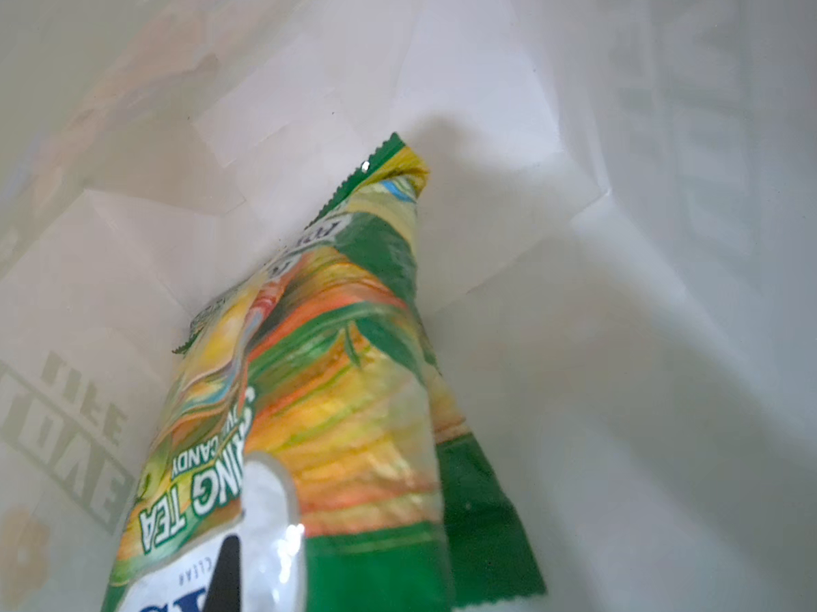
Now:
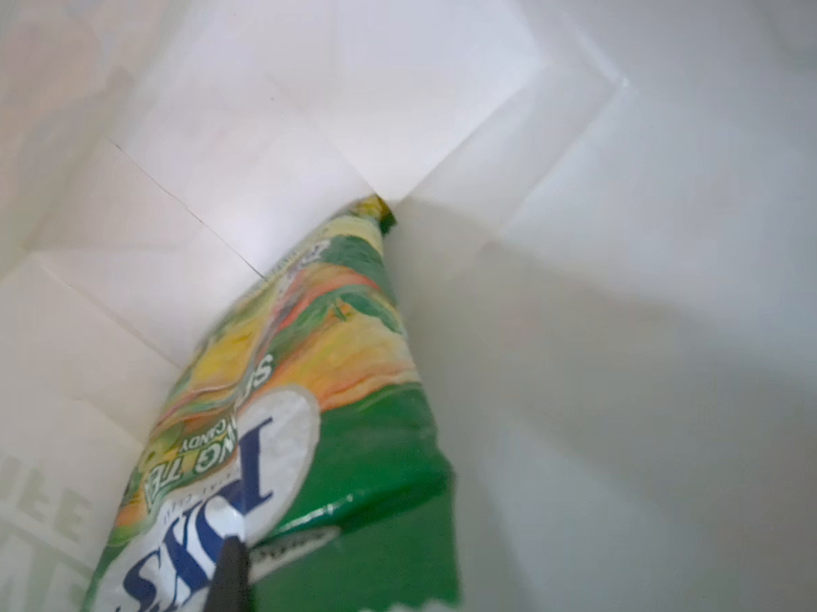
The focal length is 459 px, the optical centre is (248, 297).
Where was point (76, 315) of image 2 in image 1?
[136, 262]
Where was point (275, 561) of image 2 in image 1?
moved
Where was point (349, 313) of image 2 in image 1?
moved
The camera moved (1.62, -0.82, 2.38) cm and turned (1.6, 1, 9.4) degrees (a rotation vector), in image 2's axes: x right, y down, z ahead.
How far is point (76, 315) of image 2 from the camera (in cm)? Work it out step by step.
In image 1: (136, 262)
Lens distortion: small
With the camera's turn undone = (136, 262) rotated by (-1.6, -1, -9.4) degrees = (124, 294)
Shift in x = 124 - 76 = 48 px
Pixels from centre = 124 - 248 = -124 px
Depth = (focal length * move right - pixels from centre * move ahead) / shift = (459 * 1.62 - (-124) * 2.38) / 48 = (743.58 - (-295.12)) / 48 = 1038.7 / 48 = 21.6 cm
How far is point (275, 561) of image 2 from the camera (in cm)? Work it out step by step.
In image 1: it moved, so can't triangulate
Depth by eye ~ 8.2 cm
